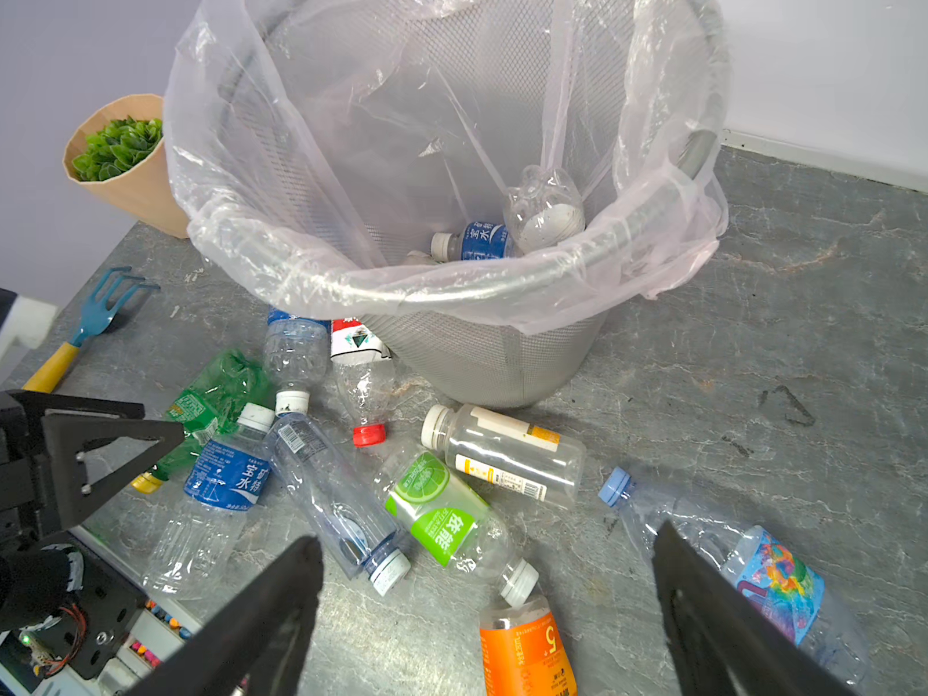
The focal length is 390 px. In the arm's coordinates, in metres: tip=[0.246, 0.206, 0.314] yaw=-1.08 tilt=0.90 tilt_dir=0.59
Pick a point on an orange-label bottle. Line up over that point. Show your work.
Orange-label bottle: at (525, 660)
Where the gripper would land: (525, 532)
Error right in the image ≈ -0.002 m
Error up in the image ≈ -0.080 m
Image right, in the arm's axes = (cos(yaw), sin(yaw)) = (cos(-1.08), sin(-1.08)) = (0.471, -0.882)
Image up, in the arm's axes = (-sin(yaw), cos(yaw)) = (0.882, 0.471)
Move = error right × image right + error up × image up = -0.002 × (0.471, -0.882) + (-0.080) × (0.882, 0.471) = (-0.072, -0.036) m
Goal = tip + move = (0.246, 0.206) + (-0.072, -0.036) = (0.174, 0.170) m
Distance to move = √((-0.072)² + (-0.036)²) = 0.080 m
Already lined up (within 0.02 m)? 0.080 ≥ 0.02, so no
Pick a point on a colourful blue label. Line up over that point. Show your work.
Colourful blue label: at (228, 477)
Where the gripper would land: (525, 532)
Error right in the image ≈ -0.271 m
Error up in the image ≈ 0.046 m
Image right, in the arm's axes = (cos(yaw), sin(yaw)) = (cos(-1.08), sin(-1.08)) = (0.471, -0.882)
Image up, in the arm's axes = (-sin(yaw), cos(yaw)) = (0.882, 0.471)
Move = error right × image right + error up × image up = -0.271 × (0.471, -0.882) + 0.046 × (0.882, 0.471) = (-0.087, 0.261) m
Goal = tip + move = (0.246, 0.206) + (-0.087, 0.261) = (0.159, 0.467) m
Distance to move = √((-0.087)² + 0.261²) = 0.275 m
Already lined up (within 0.02 m)? 0.275 ≥ 0.02, so no
